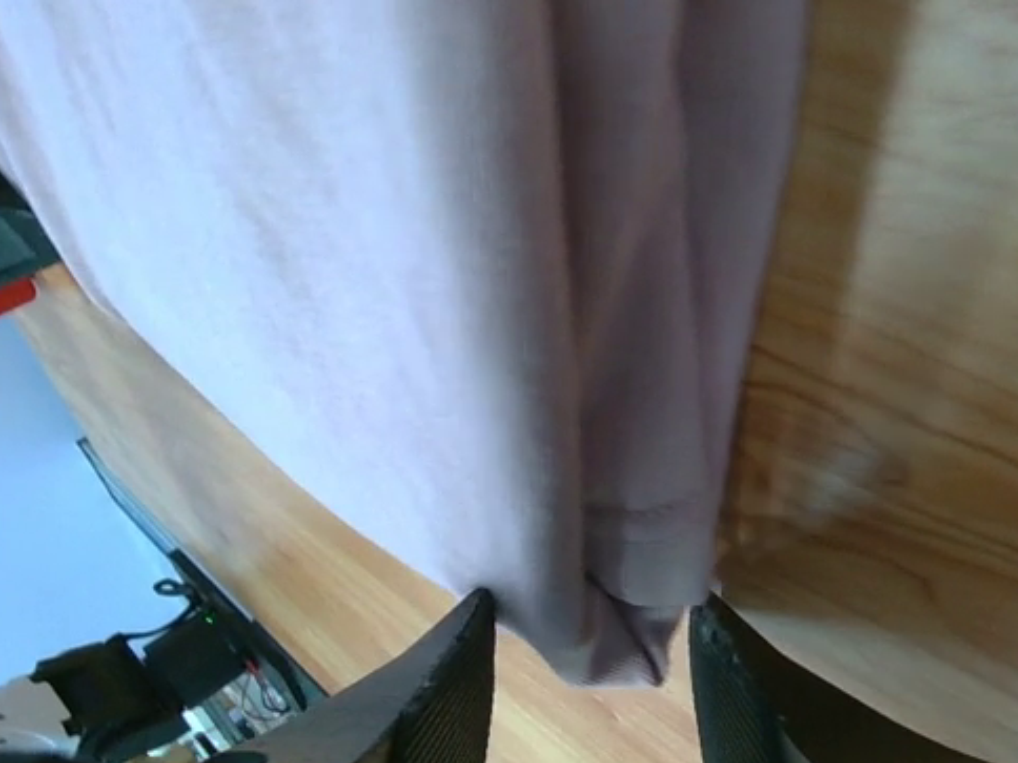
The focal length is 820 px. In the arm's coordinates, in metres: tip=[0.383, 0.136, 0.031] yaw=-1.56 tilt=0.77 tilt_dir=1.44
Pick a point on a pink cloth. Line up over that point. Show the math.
Pink cloth: pixel (446, 242)
Spot straight below the gripper: (592, 612)
Offset right in the image: about -0.010 m
Offset up in the image: about 0.073 m
Image right, in the arm's axes = (cos(yaw), sin(yaw)) = (cos(-1.56), sin(-1.56)) = (0.011, -1.000)
Image up, in the arm's axes = (-sin(yaw), cos(yaw)) = (1.000, 0.011)
Move = offset right * image right + offset up * image up = -0.010 * (0.011, -1.000) + 0.073 * (1.000, 0.011) = (0.073, 0.011) m
Target = tip + move = (0.383, 0.136) + (0.073, 0.011) = (0.456, 0.147) m
Distance to move = sqrt(0.073^2 + 0.011^2) = 0.074 m
Lined up before moving (within 0.02 m)? 0.074 >= 0.02, so no
